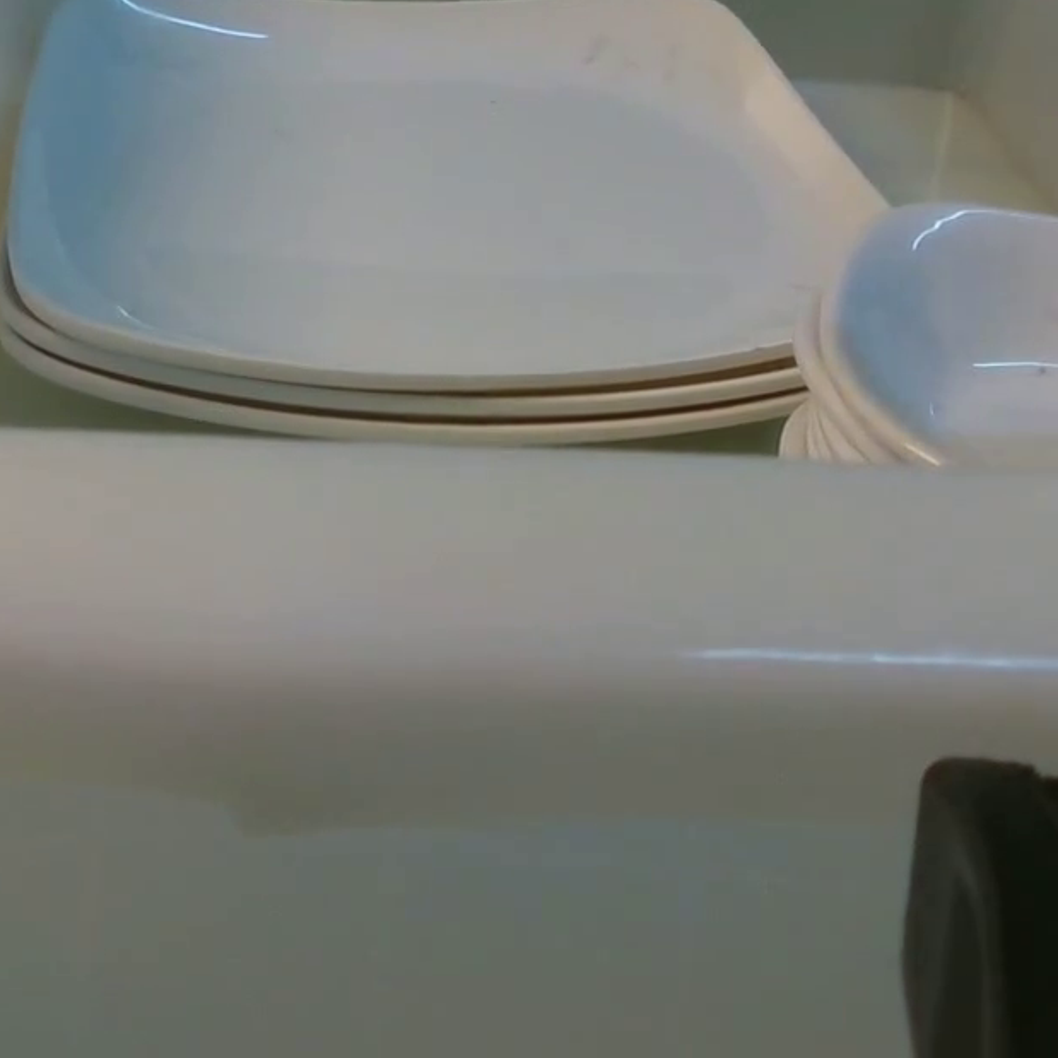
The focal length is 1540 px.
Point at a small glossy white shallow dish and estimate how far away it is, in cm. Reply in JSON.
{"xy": [380, 197], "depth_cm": 44.9}
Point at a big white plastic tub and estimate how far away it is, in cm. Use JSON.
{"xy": [106, 735], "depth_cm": 12.6}
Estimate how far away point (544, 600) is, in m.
0.125
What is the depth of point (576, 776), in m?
0.126
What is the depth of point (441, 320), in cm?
40.3
